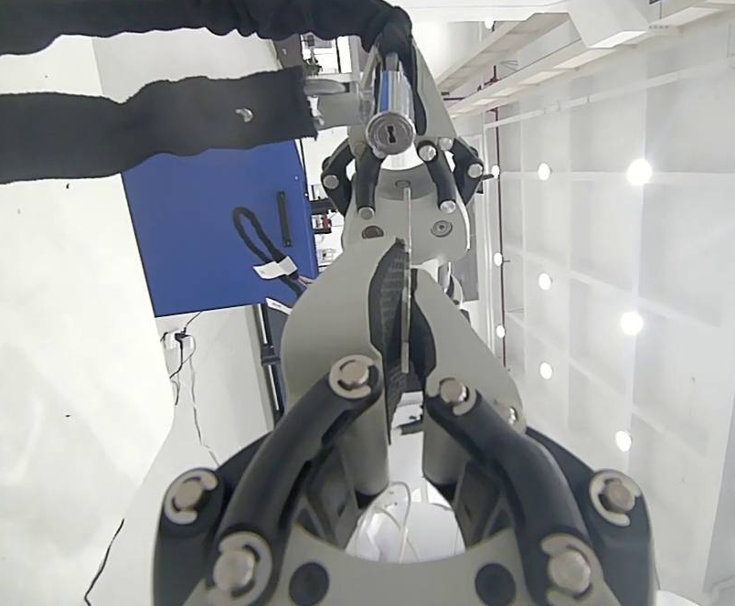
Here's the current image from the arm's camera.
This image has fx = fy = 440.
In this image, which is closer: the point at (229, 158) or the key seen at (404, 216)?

Pretty sure it's the key seen at (404, 216).

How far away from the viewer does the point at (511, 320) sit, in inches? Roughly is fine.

Looks like 238 in.

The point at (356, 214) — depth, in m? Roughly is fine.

The depth is 0.23 m.

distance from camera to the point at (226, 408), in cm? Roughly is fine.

Looks like 308 cm.

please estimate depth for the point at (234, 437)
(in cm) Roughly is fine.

Looks like 318 cm.

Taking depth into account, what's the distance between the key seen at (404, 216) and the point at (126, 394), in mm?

It's about 466 mm.

